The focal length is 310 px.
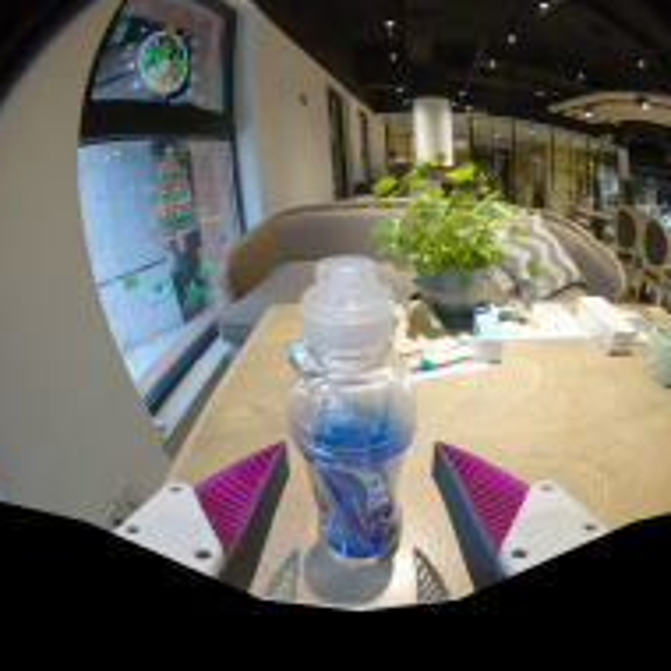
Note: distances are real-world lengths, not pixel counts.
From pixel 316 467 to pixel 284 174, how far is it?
7.354 feet

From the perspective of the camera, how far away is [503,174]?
194.09 inches

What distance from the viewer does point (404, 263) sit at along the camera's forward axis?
0.547 metres

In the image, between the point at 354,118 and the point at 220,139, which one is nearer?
the point at 220,139

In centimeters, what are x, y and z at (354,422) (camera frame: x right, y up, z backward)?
(0.8, -4.0, -13.8)

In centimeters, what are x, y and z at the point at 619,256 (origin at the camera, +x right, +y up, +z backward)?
(305.2, 86.2, -214.3)

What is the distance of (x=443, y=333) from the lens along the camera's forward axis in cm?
50.8

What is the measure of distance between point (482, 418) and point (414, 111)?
5476mm

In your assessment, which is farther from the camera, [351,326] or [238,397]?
[238,397]

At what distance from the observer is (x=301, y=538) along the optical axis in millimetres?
239

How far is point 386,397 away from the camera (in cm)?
14.0

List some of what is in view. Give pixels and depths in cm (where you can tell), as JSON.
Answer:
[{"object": "table", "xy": [549, 390], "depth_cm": 36.2}, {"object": "water bottle", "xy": [351, 432]}]

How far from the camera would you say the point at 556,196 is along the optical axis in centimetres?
293.5

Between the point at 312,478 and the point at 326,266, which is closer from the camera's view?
the point at 326,266

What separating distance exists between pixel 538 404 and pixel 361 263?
0.359 meters

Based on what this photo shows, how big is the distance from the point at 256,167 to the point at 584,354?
70.38 inches

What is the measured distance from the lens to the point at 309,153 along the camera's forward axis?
2.470 meters

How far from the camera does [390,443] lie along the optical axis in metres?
0.144
